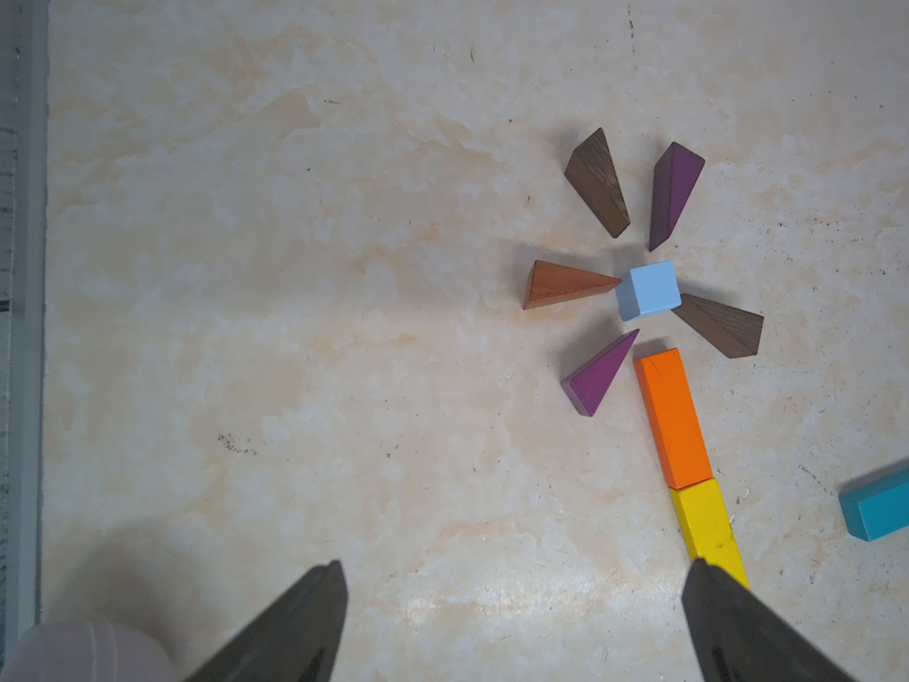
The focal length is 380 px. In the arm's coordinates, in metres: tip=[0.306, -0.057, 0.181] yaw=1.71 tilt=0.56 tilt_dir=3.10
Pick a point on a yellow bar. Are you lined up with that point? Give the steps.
Yellow bar: pixel (703, 519)
Going straight down, the gripper lands at: (478, 462)
Offset right in the picture ≈ 0.153 m
Offset up in the picture ≈ -0.038 m
Picture right, in the arm's axes = (cos(yaw), sin(yaw)) = (cos(1.71), sin(1.71)) = (-0.139, 0.990)
Picture up, in the arm's axes = (-sin(yaw), cos(yaw)) = (-0.990, -0.139)
Move = offset right · picture right + offset up · picture up = 0.153 · (-0.139, 0.990) + (-0.038) · (-0.990, -0.139) = (0.016, 0.157) m
Target = tip + move = (0.306, -0.057) + (0.016, 0.157) = (0.322, 0.100) m
Distance to move = √(0.016² + 0.157²) = 0.158 m
Lined up (within 0.02 m)? 0.158 ≥ 0.02, so no
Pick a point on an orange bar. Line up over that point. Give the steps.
Orange bar: pixel (673, 414)
Going straight down, the gripper lands at: (478, 462)
Offset right in the picture ≈ 0.133 m
Offset up in the picture ≈ 0.030 m
Picture right, in the arm's axes = (cos(yaw), sin(yaw)) = (cos(1.71), sin(1.71)) = (-0.139, 0.990)
Picture up, in the arm's axes = (-sin(yaw), cos(yaw)) = (-0.990, -0.139)
Move = offset right · picture right + offset up · picture up = 0.133 · (-0.139, 0.990) + 0.030 · (-0.990, -0.139) = (-0.048, 0.128) m
Target = tip + move = (0.306, -0.057) + (-0.048, 0.128) = (0.258, 0.071) m
Distance to move = √((-0.048)² + 0.128²) = 0.137 m
Lined up before moving (within 0.02 m)? 0.137 ≥ 0.02, so no
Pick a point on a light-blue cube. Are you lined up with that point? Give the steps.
Light-blue cube: pixel (651, 288)
Going straight down, the gripper lands at: (478, 462)
Offset right in the picture ≈ 0.112 m
Offset up in the picture ≈ 0.107 m
Picture right, in the arm's axes = (cos(yaw), sin(yaw)) = (cos(1.71), sin(1.71)) = (-0.139, 0.990)
Picture up, in the arm's axes = (-sin(yaw), cos(yaw)) = (-0.990, -0.139)
Move = offset right · picture right + offset up · picture up = 0.112 · (-0.139, 0.990) + 0.107 · (-0.990, -0.139) = (-0.121, 0.096) m
Target = tip + move = (0.306, -0.057) + (-0.121, 0.096) = (0.185, 0.039) m
Distance to move = √((-0.121)² + 0.096²) = 0.154 m
Lined up (within 0.02 m)? 0.154 ≥ 0.02, so no
